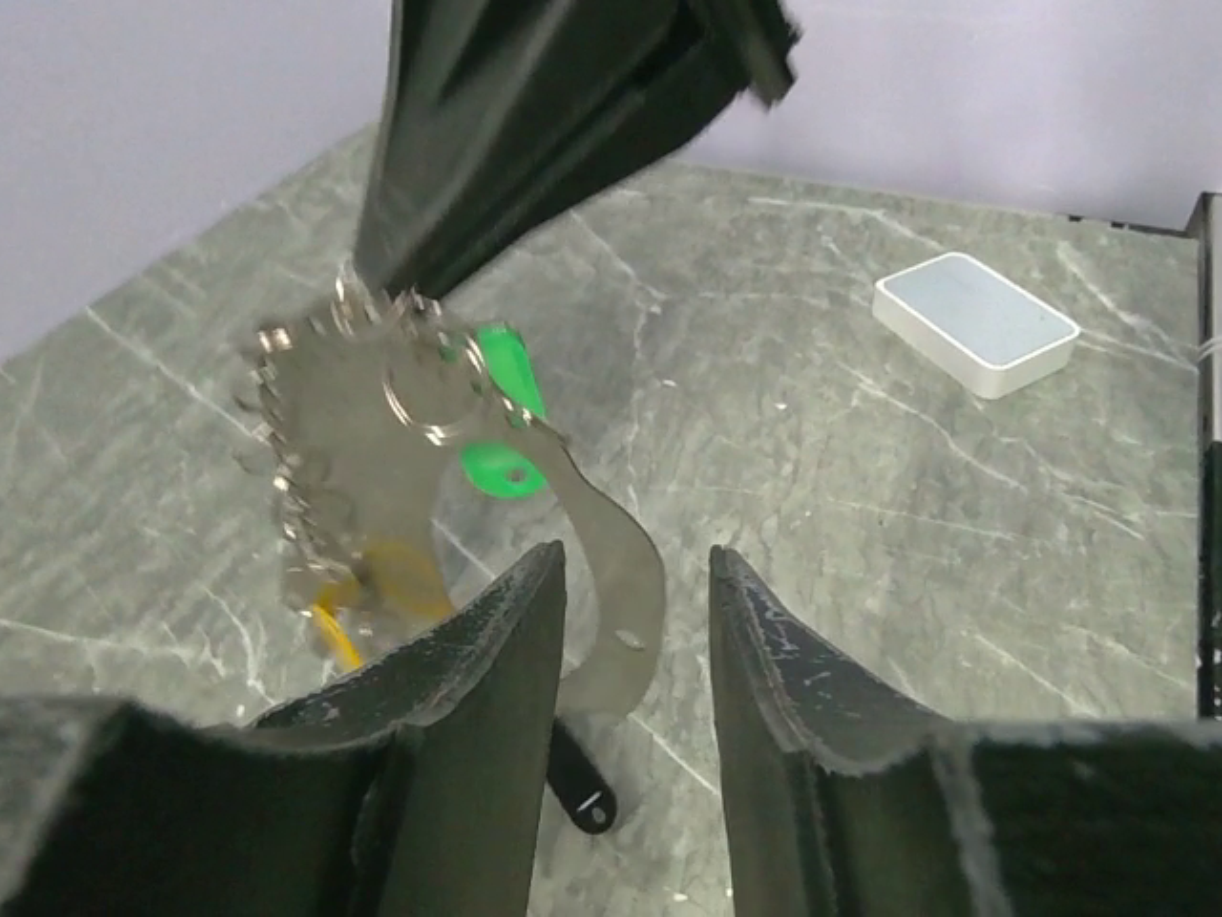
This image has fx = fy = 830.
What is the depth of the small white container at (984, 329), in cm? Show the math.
True size: about 10.9 cm
Edges: (894, 274), (1048, 373)
Size in pixels = sqrt((1048 - 894)^2 + (373 - 274)^2) = 183 px
Distance = focal length * true size / size in pixels = 830 * 10.9 / 183 = 49.4 cm
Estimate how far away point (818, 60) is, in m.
0.631
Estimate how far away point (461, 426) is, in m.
0.176
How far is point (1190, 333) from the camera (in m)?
0.485
